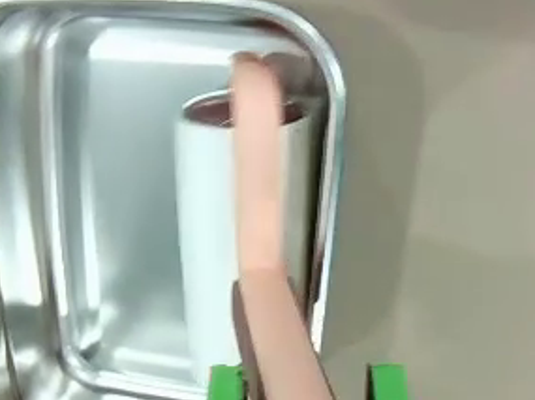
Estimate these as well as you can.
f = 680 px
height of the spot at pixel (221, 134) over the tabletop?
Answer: 5 centimetres
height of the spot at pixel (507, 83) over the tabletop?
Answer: 0 centimetres
